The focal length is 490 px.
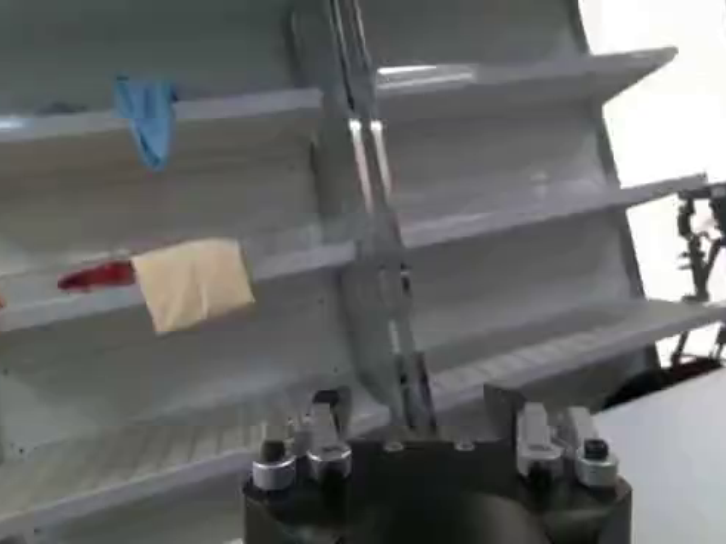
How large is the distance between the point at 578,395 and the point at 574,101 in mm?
943

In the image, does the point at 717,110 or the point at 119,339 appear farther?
the point at 717,110

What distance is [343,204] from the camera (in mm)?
1108

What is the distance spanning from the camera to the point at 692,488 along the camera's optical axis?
17.55 inches

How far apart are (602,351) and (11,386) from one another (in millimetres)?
1446

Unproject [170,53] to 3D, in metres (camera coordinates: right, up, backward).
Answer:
(-0.527, 0.601, -1.376)

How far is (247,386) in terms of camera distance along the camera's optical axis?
1.347 metres

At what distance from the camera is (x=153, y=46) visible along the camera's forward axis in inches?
53.81

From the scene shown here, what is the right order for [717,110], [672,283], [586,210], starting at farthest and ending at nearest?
[717,110] → [672,283] → [586,210]

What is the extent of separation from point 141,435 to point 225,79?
97.0 cm

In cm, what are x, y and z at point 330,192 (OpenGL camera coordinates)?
(-7.9, 19.7, -122.9)

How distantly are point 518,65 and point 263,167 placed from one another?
0.721 metres

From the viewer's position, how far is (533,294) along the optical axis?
1532mm

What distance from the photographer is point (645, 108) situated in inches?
66.09

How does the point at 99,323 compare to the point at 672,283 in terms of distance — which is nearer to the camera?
the point at 99,323

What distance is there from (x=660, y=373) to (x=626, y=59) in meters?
0.946

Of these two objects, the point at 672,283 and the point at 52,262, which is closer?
the point at 52,262

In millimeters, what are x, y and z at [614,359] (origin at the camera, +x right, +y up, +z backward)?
(832, -291, -1560)

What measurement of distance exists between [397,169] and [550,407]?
892 mm

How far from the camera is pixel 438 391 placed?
1089 millimetres

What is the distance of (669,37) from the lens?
1.712 metres

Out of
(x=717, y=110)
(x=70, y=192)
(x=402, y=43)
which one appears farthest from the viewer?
(x=717, y=110)

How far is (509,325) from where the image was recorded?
1.513 meters
